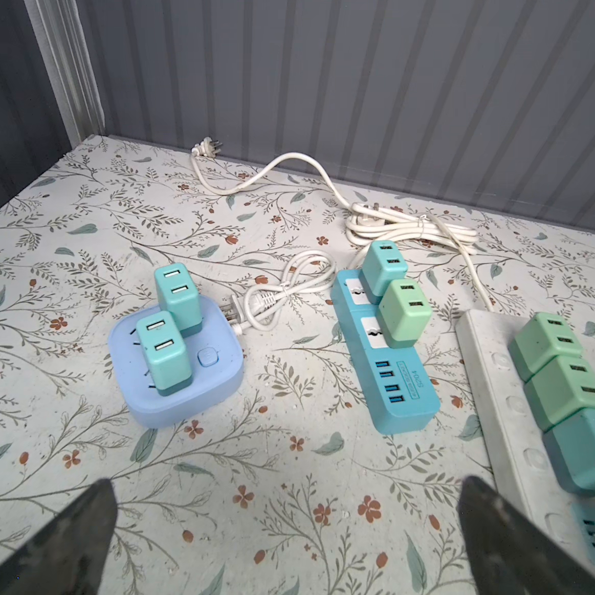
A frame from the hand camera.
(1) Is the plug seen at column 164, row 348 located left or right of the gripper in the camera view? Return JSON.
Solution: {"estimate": "left"}
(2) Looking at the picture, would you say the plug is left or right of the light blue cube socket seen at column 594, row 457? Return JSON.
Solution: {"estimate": "left"}
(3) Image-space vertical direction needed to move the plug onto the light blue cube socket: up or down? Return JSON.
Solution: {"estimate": "down"}
